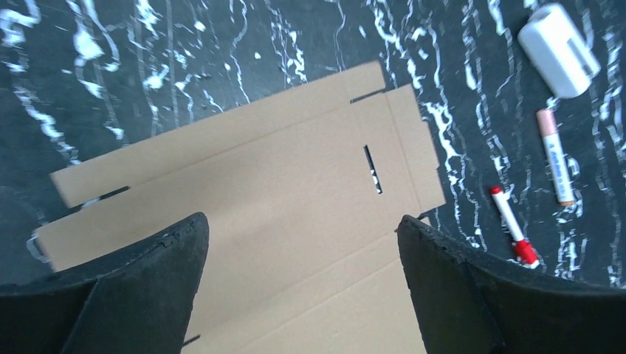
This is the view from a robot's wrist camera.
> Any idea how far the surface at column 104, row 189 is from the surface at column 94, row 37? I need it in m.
~0.110 meters
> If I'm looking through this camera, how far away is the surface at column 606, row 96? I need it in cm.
~41.2 centimeters
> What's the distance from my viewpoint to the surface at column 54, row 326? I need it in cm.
~5.8 centimeters
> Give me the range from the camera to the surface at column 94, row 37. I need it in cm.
~22.6 centimeters
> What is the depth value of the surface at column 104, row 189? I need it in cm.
~23.2 centimeters
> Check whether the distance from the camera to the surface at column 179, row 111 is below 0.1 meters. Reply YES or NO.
NO
